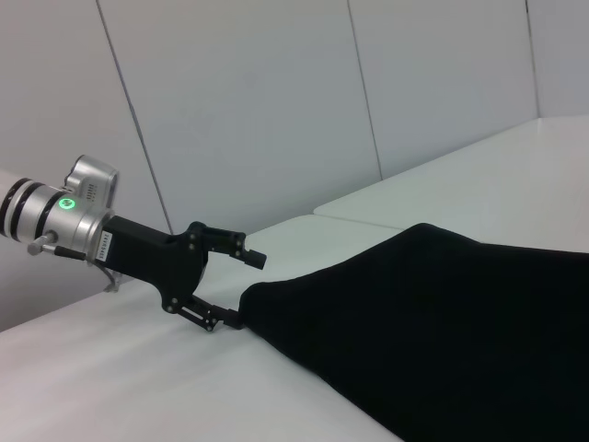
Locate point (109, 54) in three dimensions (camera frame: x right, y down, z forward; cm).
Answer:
(-27.0, -23.7, 79.4)

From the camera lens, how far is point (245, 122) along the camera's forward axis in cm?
89.8

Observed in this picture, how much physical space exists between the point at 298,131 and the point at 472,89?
378 mm

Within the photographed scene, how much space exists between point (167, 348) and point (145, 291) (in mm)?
199

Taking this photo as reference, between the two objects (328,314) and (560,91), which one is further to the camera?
(560,91)

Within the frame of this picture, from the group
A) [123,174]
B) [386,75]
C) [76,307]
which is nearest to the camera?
[76,307]

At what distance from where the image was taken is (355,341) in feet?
1.492

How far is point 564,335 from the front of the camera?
0.396 meters

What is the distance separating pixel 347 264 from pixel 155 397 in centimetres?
24.6

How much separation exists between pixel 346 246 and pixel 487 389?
351 mm

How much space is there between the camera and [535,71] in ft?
3.714

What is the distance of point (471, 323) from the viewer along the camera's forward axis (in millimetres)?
442

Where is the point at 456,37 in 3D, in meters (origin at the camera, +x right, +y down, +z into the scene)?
(0.291, -0.344, 1.046)

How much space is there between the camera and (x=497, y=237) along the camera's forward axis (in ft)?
1.974

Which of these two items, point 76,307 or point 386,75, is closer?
point 76,307

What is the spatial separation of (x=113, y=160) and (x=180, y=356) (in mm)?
410

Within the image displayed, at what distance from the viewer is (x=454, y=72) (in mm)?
1056

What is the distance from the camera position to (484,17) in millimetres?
1063

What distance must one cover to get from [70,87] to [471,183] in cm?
59.0

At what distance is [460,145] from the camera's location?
1.093 m

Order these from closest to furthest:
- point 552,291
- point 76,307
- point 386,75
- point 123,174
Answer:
point 552,291, point 76,307, point 123,174, point 386,75

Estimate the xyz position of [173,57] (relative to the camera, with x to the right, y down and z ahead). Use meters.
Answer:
(-0.188, -0.245, 0.833)

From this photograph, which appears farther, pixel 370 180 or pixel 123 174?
pixel 370 180
